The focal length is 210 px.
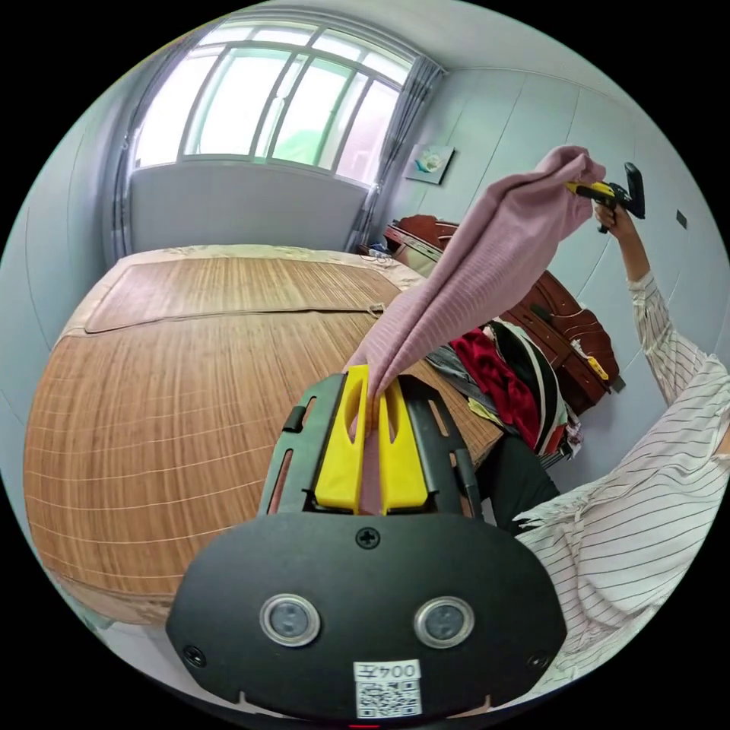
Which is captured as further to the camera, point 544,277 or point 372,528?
point 544,277

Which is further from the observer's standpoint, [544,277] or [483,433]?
[544,277]

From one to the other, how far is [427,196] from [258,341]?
3.047 m

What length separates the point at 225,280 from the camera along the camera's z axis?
3.570 feet

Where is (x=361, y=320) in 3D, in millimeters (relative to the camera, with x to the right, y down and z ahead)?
(-32, -300, 1234)

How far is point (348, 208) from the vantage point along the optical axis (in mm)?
2691

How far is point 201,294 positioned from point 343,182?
2761 millimetres

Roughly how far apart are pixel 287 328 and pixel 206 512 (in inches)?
31.72

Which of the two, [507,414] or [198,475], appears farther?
[507,414]

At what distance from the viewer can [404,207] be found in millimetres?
2688

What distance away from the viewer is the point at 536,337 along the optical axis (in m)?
1.553

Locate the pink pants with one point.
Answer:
(487, 259)

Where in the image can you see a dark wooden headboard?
(563, 310)

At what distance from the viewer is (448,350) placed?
1.086 m

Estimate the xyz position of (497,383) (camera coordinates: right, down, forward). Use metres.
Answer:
(0.671, 0.061, 0.979)

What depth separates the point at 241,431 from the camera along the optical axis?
547mm

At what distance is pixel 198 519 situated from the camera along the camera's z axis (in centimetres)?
33.3

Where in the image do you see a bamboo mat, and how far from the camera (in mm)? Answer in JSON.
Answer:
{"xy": [182, 365], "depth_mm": 605}

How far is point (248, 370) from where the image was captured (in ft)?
2.323

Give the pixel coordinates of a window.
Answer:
(290,106)

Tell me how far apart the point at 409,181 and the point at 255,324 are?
10.949ft
